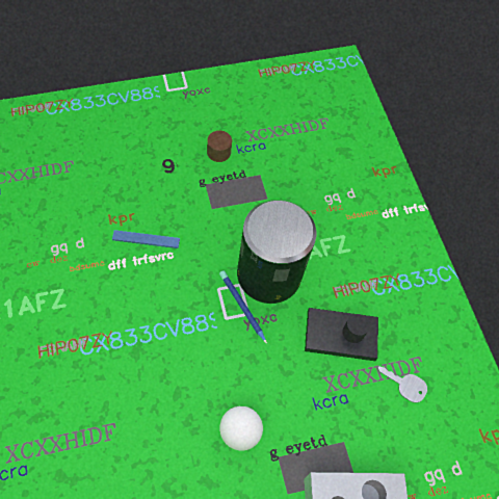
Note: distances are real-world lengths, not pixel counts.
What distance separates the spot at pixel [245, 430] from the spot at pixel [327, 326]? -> about 6.2 inches
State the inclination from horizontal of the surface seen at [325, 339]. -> about 0°
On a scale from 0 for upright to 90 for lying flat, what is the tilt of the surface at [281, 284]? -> about 0°
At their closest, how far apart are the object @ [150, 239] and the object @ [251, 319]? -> about 2.3 inches
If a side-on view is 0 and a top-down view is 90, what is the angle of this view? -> about 62°
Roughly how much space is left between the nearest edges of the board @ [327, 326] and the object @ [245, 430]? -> about 3.7 inches
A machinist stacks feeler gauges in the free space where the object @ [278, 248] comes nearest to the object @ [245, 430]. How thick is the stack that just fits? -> about 4.9 inches
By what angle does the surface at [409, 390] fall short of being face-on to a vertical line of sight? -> about 0°
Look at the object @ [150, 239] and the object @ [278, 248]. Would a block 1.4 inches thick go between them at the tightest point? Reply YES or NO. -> YES
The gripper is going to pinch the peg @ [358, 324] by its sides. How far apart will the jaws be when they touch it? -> about 1.0 inches
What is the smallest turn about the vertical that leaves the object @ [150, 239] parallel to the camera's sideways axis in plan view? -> about 6°
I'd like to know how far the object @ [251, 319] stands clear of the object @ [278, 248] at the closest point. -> about 0.2 inches
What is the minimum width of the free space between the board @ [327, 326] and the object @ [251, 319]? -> about 1.6 inches
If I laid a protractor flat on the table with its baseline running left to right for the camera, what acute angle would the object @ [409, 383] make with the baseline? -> about 33°
